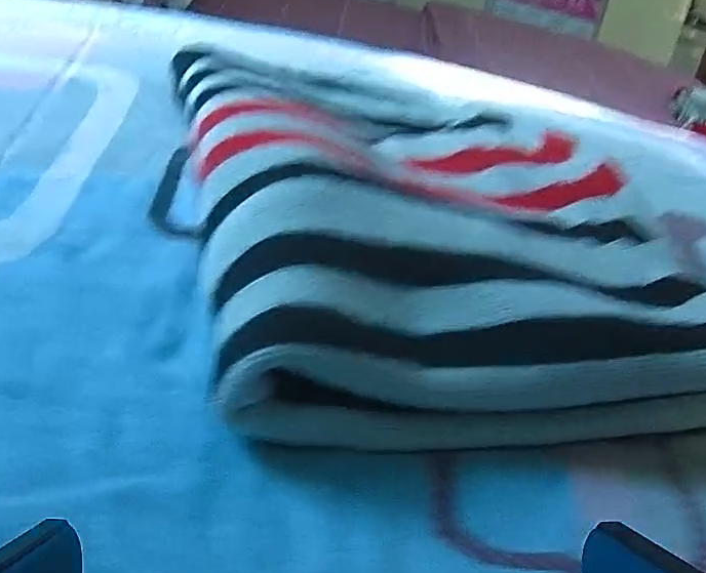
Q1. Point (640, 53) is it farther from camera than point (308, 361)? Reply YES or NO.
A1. YES

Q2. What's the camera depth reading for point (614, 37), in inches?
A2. about 109.8 inches

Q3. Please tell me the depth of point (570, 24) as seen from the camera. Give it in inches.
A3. about 108.7 inches

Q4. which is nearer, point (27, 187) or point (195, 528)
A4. point (195, 528)

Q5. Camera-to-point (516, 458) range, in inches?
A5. about 10.8 inches

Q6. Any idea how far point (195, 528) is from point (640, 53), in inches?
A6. about 119.6 inches

